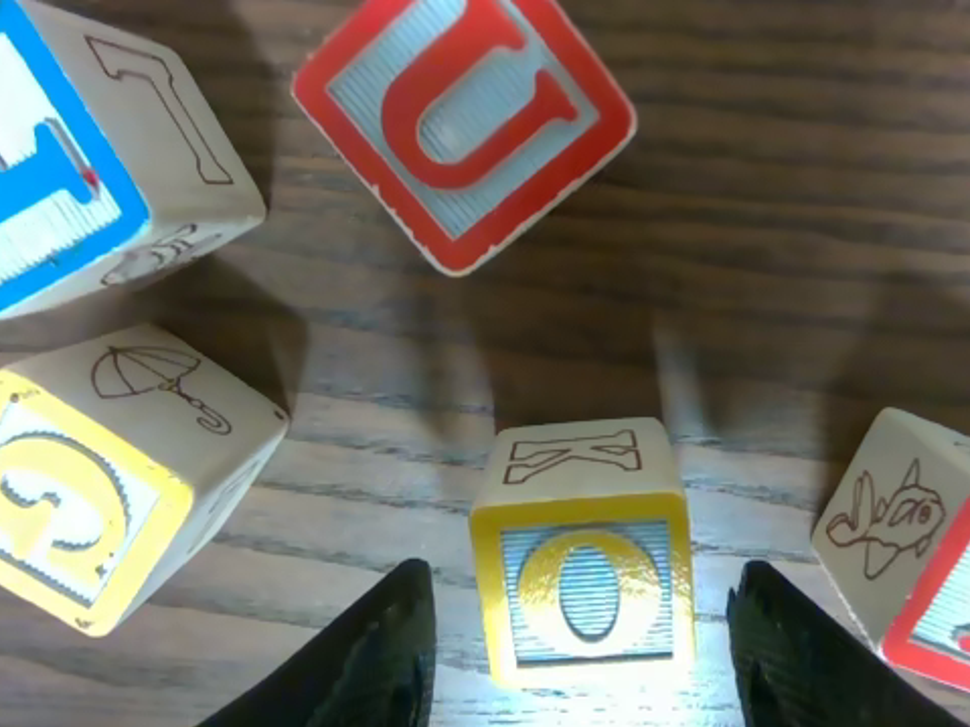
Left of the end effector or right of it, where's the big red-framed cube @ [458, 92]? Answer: left
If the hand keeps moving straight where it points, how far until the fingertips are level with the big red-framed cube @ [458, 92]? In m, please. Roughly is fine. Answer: 0.01 m
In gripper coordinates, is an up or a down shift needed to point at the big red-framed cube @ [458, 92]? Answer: up
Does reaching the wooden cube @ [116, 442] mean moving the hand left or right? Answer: left
